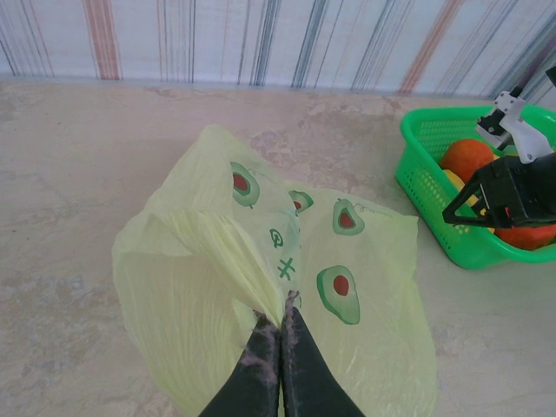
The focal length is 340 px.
Input: In terms of distance from the camera, does the spot at <184, 130> exceed the plastic bag located at <365, 243>?
Output: yep
Input: the depth at the green basket located at <421, 187>?
Output: about 19.0 inches
Input: I'd like the distance from the camera to the spot at <94, 87>.
Output: about 21.3 inches
Input: Is the spot at <341, 23> less than 10 inches from the camera?
Output: nope
Input: Say the depth of the spot at <321, 285>.
Output: about 13.7 inches
Input: What's the depth to the spot at <109, 102>?
Output: about 20.6 inches
